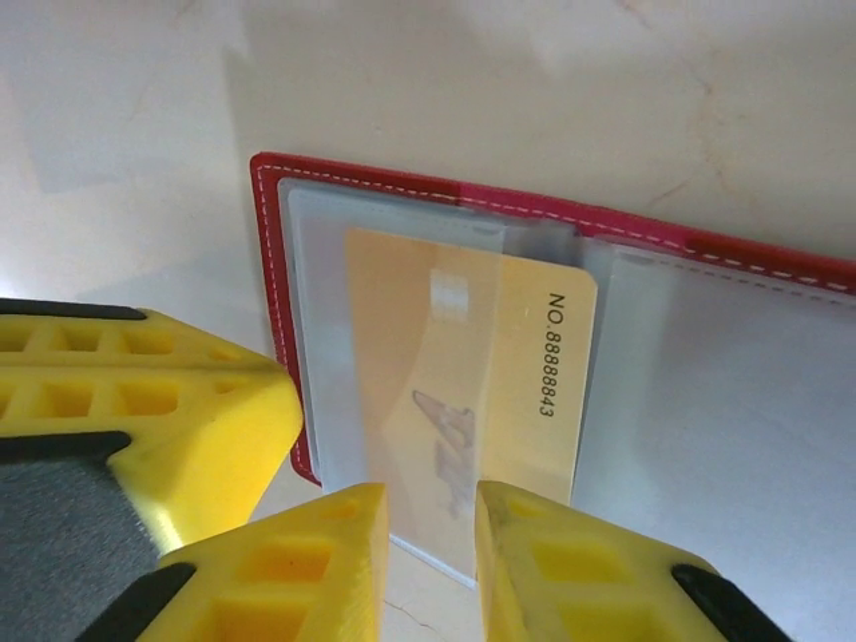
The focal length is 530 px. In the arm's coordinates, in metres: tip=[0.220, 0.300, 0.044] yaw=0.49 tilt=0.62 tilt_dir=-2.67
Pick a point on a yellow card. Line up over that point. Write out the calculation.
Yellow card: pixel (474, 340)
Going straight down, the gripper lands at: (502, 435)
Error right in the picture ≈ -0.007 m
Error up in the picture ≈ 0.021 m
Picture right, in the arm's axes = (cos(yaw), sin(yaw)) = (cos(0.49), sin(0.49)) = (0.882, 0.471)
Picture up, in the arm's axes = (-sin(yaw), cos(yaw)) = (-0.471, 0.882)
Move = error right × picture right + error up × picture up = -0.007 × (0.882, 0.471) + 0.021 × (-0.471, 0.882) = (-0.016, 0.015) m
Goal = tip + move = (0.220, 0.300) + (-0.016, 0.015) = (0.204, 0.315) m
Length of the move = √((-0.016)² + 0.015²) = 0.022 m
Lined up already (within 0.02 m)? 0.022 ≥ 0.02, so no
